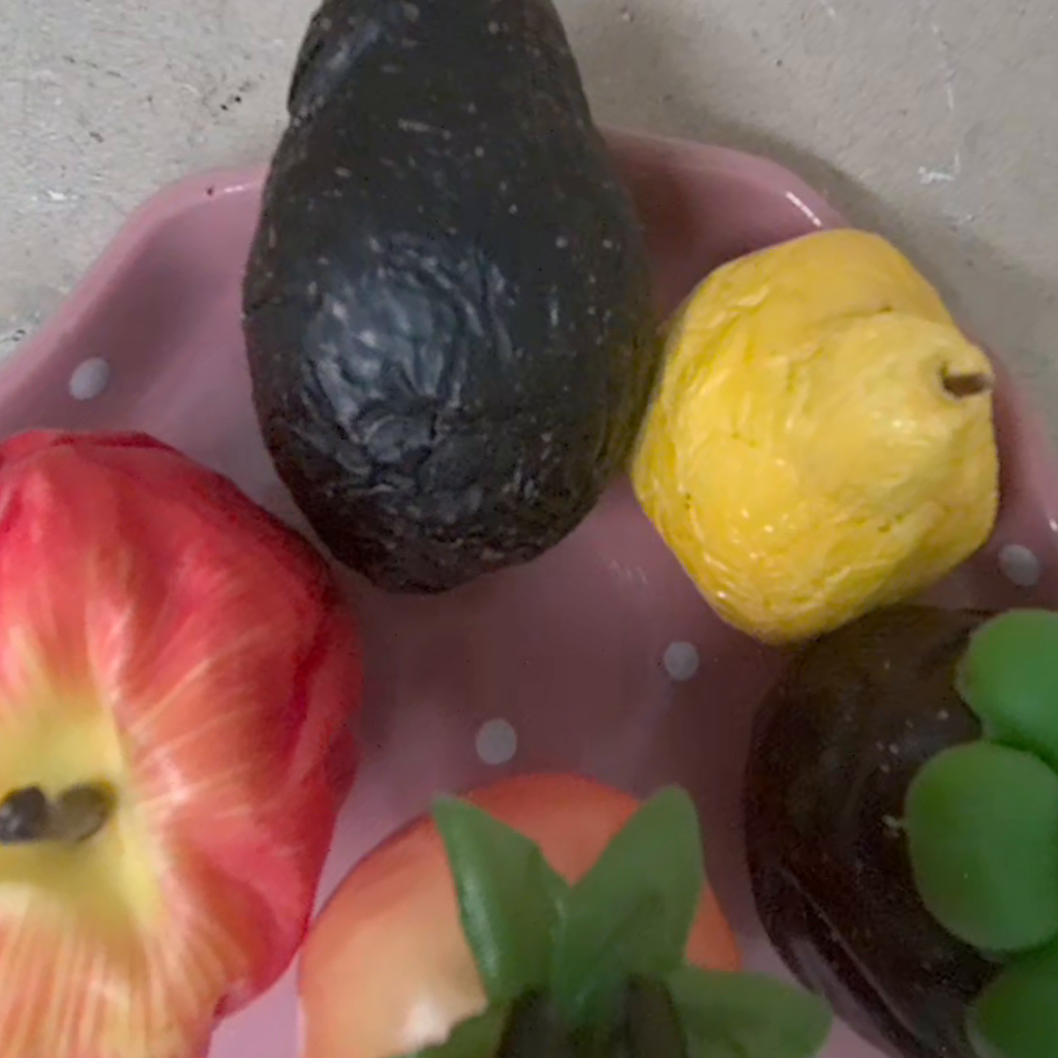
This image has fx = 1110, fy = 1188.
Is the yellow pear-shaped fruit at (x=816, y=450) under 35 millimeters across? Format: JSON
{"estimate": false}

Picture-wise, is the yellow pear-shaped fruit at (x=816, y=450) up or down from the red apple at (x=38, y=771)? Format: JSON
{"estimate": "up"}

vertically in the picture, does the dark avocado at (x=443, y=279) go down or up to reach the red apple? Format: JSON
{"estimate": "down"}

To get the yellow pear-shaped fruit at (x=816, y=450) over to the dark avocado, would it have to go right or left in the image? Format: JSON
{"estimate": "left"}

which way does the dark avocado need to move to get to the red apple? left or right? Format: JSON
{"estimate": "left"}

